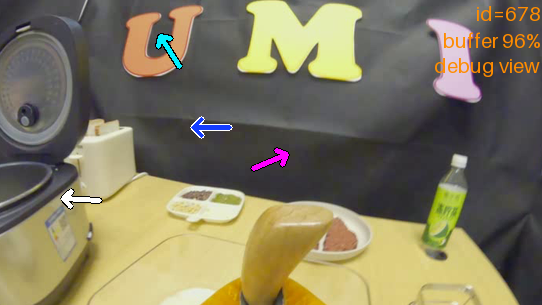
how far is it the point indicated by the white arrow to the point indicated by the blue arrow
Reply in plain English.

531 mm

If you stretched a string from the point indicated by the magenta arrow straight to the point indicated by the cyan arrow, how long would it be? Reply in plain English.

Approximately 600 mm.

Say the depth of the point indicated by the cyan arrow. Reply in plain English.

Around 699 mm.

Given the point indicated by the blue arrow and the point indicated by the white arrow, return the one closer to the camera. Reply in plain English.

The point indicated by the white arrow, I think.

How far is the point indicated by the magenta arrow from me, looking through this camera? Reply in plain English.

Around 698 mm.

